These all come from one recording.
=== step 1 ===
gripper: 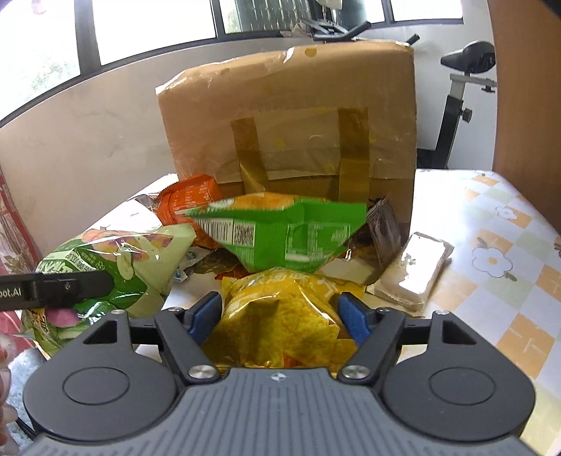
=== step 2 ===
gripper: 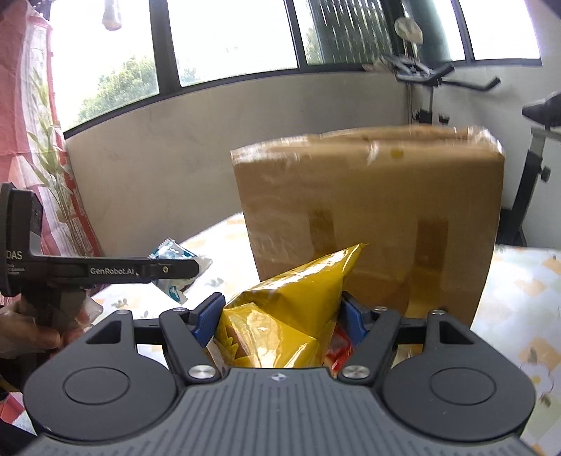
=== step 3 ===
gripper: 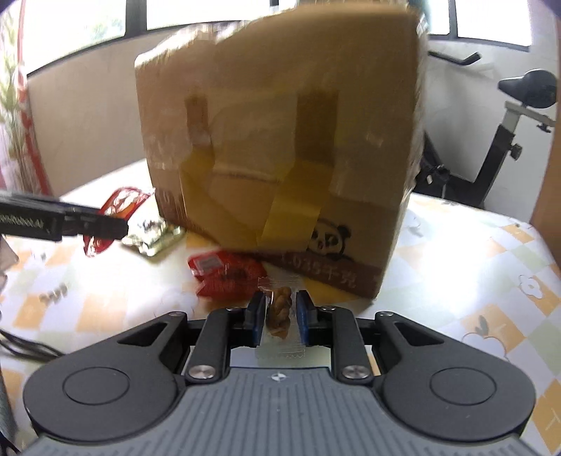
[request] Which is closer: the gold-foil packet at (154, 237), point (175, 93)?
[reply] point (175, 93)
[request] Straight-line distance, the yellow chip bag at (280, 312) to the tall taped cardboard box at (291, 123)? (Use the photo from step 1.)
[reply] about 0.197 m
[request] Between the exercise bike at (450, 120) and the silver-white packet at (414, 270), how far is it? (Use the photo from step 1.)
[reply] about 0.838 m
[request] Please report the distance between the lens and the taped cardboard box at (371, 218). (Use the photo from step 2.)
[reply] about 0.235 m
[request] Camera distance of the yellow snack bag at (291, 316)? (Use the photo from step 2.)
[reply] about 0.116 m
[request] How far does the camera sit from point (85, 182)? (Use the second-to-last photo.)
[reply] about 1.049 m
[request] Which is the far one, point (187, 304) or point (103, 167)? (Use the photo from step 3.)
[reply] point (103, 167)
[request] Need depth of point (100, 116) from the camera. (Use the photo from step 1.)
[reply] about 0.906 m
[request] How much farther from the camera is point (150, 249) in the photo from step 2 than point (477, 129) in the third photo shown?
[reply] 0.435 m
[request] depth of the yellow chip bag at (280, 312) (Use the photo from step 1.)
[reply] about 0.128 m
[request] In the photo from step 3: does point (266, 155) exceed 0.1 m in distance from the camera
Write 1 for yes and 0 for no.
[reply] 1
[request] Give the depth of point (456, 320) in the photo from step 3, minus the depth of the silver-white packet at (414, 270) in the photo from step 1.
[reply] -0.057 m
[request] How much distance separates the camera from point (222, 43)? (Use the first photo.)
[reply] about 1.073 m
